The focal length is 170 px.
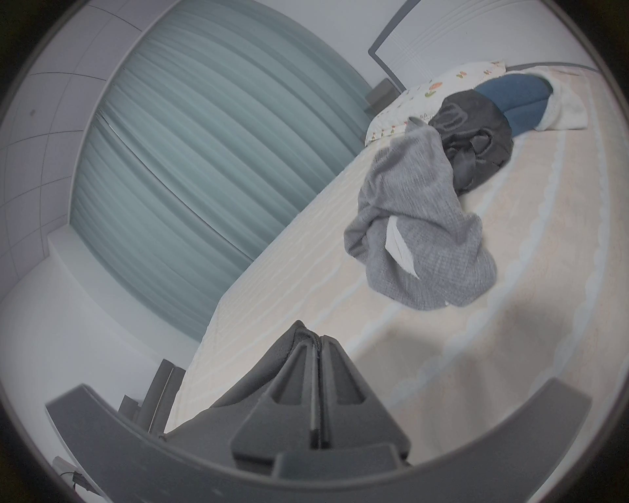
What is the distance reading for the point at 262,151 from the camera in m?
1.16

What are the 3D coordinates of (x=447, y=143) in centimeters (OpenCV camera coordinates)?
(19.0, -15.5, 17.7)

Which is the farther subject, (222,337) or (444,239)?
(222,337)

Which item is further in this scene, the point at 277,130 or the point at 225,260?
the point at 225,260

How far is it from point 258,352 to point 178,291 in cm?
182.7

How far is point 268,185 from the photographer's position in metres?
1.27

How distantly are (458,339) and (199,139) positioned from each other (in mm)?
1690

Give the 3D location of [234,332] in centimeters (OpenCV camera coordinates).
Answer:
(-27.2, 27.5, 51.3)

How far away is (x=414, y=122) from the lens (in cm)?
22.9

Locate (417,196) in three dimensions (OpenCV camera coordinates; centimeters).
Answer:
(9.5, -5.1, 13.7)

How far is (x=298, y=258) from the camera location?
51.3 centimetres

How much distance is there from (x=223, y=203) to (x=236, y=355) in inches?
48.58

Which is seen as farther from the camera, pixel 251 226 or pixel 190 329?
pixel 190 329

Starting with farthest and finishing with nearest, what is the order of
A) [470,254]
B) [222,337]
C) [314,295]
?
[222,337] > [314,295] > [470,254]

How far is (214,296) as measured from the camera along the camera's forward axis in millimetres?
1592

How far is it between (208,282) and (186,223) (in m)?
0.61

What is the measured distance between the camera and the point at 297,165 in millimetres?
1235

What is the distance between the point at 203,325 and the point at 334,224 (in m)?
2.06

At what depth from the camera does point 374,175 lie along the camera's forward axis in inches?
7.58

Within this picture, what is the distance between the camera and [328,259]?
0.36m

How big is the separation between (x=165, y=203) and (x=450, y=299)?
188.8 centimetres

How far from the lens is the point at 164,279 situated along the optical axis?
1.44 m

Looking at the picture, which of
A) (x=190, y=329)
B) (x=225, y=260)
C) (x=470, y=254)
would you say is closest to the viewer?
(x=470, y=254)
